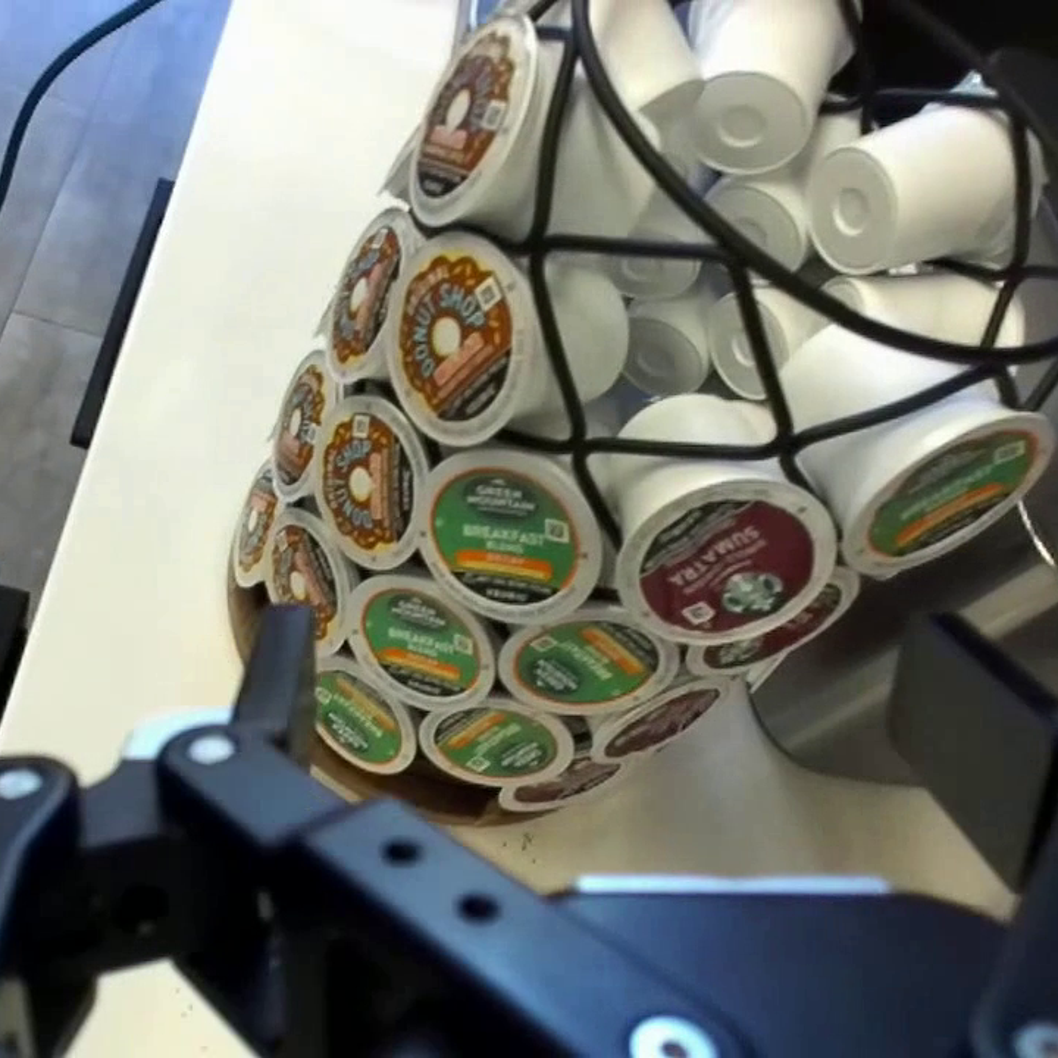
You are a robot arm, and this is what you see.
**A point further along the ray from the maroon Sumatra pod located at column 729, row 572 past the green Breakfast Blend pod located at column 512, row 537 lies on which side of the green Breakfast Blend pod located at column 512, row 537, right or left?**
Left.

**Which is nearer the left edge of the frame, the green Breakfast Blend pod located at column 512, row 537 or the maroon Sumatra pod located at column 729, row 572?**
The green Breakfast Blend pod.

